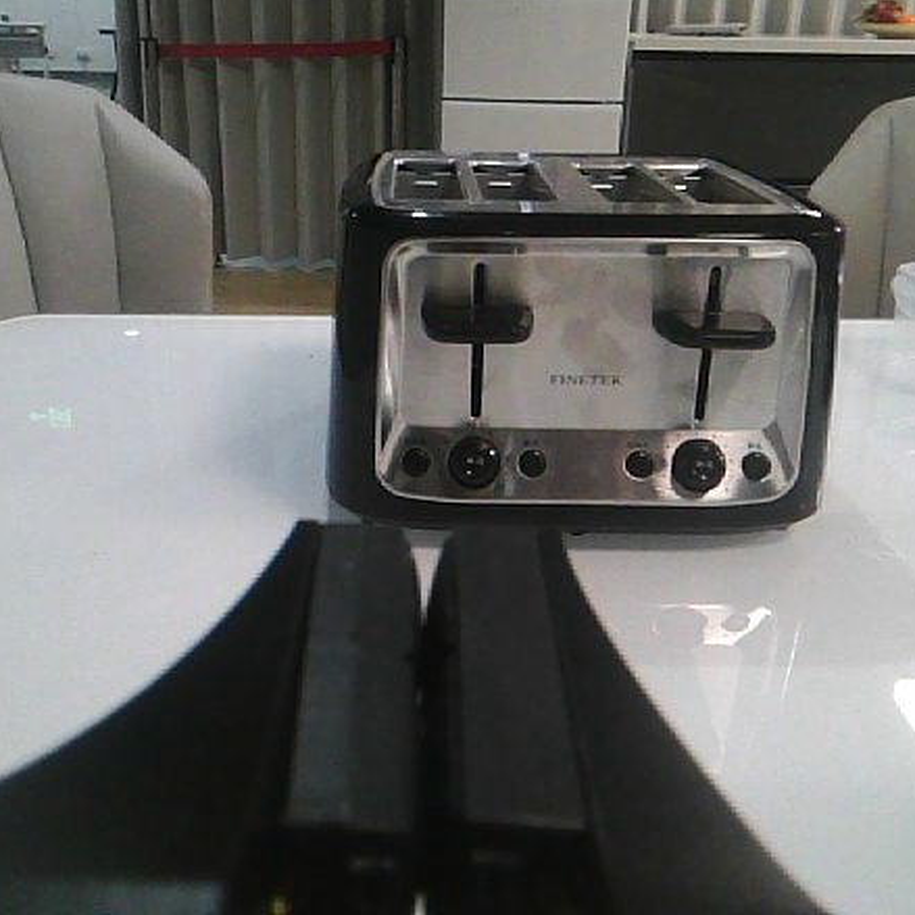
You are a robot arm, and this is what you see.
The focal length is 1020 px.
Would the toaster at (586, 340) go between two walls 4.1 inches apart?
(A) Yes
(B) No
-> B
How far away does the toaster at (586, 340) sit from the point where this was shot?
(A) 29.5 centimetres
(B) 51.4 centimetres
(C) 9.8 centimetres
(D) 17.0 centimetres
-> B
